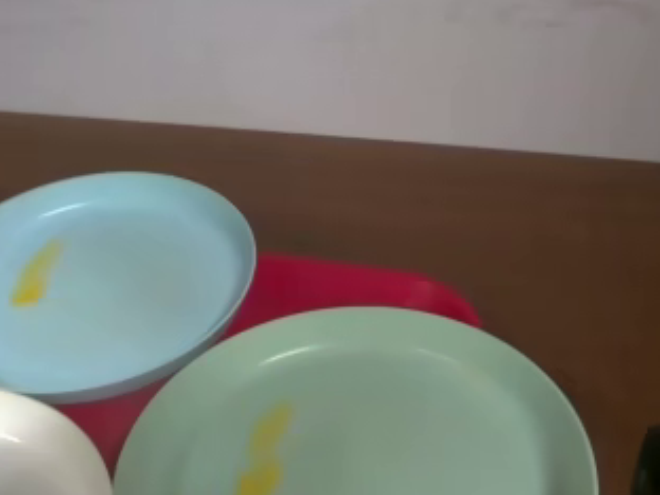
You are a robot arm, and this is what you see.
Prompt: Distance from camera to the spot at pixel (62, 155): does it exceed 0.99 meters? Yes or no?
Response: no

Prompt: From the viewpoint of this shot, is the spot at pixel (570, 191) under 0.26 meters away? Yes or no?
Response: no

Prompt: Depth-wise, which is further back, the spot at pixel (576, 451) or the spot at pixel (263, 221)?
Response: the spot at pixel (263, 221)

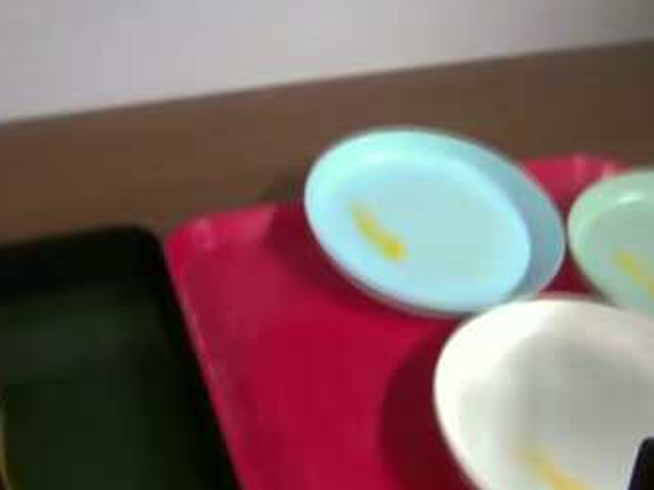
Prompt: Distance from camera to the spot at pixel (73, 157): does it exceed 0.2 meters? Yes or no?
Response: yes

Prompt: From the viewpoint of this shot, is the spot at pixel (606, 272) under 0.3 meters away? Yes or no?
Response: no

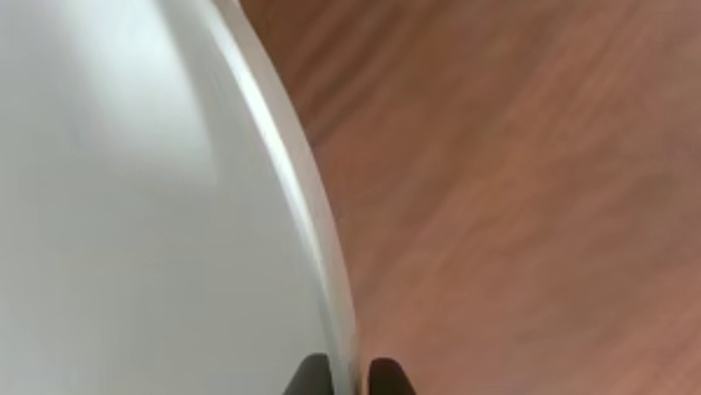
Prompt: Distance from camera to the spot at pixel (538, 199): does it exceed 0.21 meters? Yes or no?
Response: no

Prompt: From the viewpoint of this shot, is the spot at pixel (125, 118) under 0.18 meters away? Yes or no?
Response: yes

